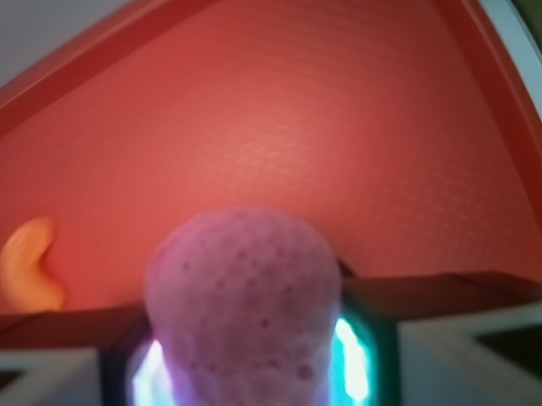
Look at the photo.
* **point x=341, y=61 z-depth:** 19.6 cm
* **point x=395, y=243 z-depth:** 20.5 cm
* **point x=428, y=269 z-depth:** 20.6 cm
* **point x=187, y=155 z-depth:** 20.2 cm
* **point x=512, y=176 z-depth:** 20.2 cm
